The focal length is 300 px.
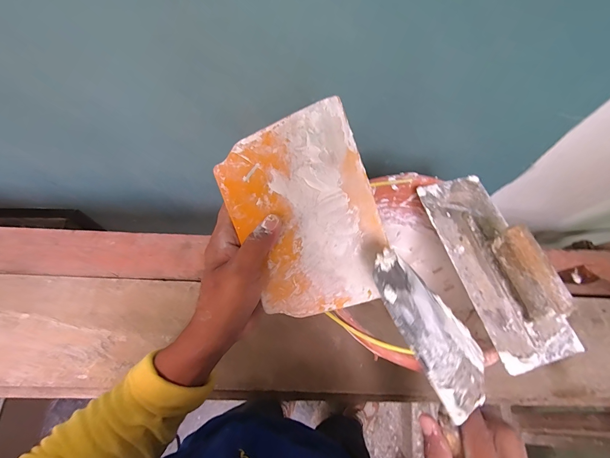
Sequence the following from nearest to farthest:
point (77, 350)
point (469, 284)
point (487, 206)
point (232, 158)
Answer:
point (232, 158)
point (469, 284)
point (487, 206)
point (77, 350)

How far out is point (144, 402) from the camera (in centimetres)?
28.1

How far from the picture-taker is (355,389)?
50.9 cm

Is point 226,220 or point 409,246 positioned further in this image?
point 409,246

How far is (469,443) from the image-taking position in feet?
0.841

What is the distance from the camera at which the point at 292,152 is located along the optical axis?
300 millimetres

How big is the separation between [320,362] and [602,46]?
0.648 m

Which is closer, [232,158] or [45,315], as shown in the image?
[232,158]

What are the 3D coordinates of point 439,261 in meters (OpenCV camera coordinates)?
(0.247, 0.059, 0.554)

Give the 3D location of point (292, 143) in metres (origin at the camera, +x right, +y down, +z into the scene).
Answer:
(-0.012, -0.085, 0.300)

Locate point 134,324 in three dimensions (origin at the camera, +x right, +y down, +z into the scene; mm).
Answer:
(-294, 164, 521)

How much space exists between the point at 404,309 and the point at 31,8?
1.134 metres

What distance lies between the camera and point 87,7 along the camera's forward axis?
0.835 meters

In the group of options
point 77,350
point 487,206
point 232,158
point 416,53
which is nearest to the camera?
point 232,158

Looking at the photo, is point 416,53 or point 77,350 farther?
point 416,53

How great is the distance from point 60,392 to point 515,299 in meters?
0.691

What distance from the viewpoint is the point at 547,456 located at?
3.582ft

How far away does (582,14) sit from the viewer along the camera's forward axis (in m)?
0.454

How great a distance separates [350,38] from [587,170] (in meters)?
0.620

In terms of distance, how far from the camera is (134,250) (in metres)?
0.577

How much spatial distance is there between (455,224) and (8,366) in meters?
0.714

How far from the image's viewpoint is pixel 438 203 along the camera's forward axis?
0.447m
